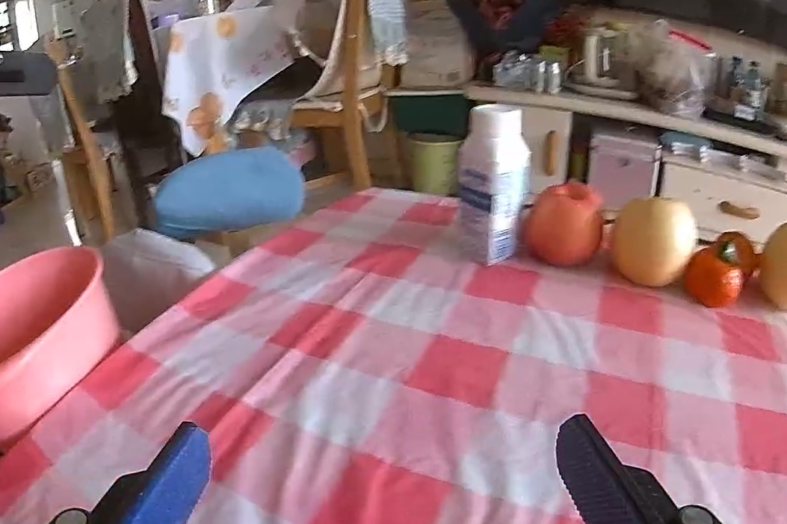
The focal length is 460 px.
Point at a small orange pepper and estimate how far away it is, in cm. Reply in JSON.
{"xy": [719, 271], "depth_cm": 30.3}
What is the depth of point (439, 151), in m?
1.523
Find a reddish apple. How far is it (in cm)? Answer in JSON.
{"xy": [566, 226], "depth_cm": 36.0}
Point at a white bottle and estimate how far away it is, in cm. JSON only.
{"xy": [495, 185], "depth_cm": 35.5}
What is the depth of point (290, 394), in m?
0.280
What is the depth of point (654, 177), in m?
1.142
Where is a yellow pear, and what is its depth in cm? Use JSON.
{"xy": [655, 241], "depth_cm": 32.1}
